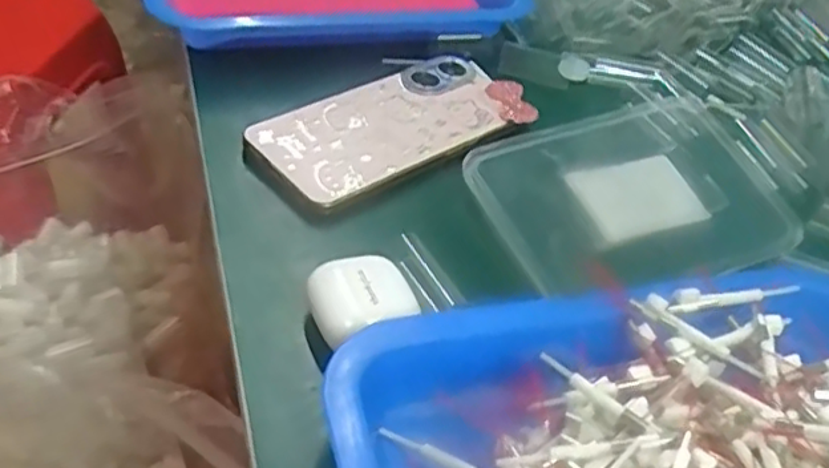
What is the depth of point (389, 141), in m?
0.438
